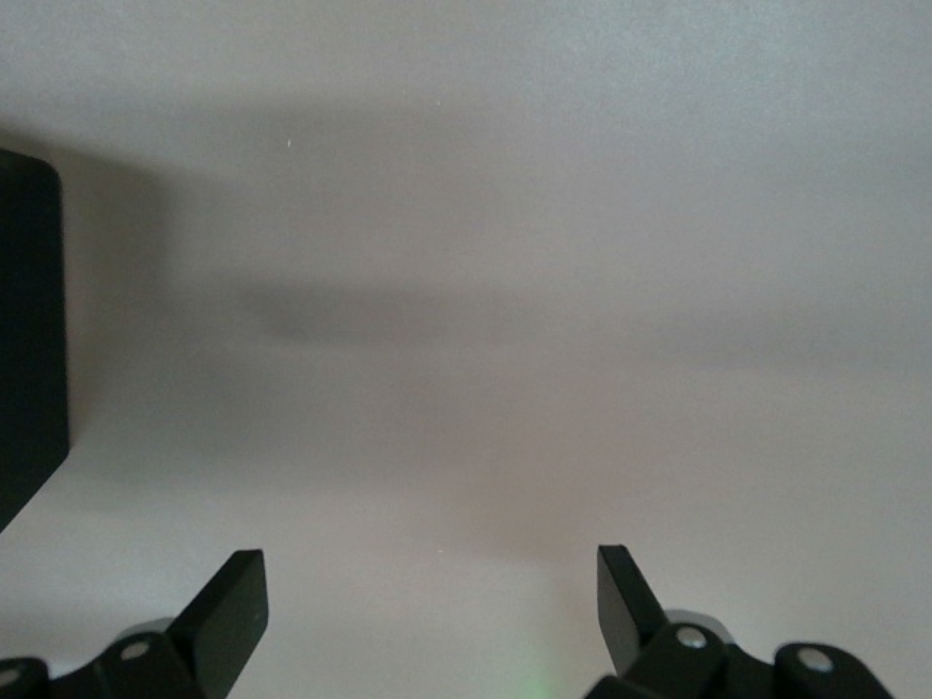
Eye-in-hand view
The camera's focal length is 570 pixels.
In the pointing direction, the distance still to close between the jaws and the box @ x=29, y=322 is 0.172 m.
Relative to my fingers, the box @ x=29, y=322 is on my left.
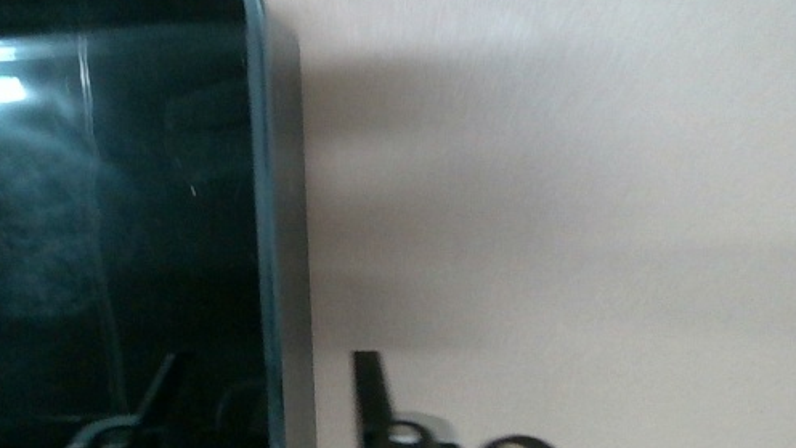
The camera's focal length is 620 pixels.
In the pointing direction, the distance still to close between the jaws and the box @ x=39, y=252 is 0.073 m.
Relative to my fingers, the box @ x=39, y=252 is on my left.
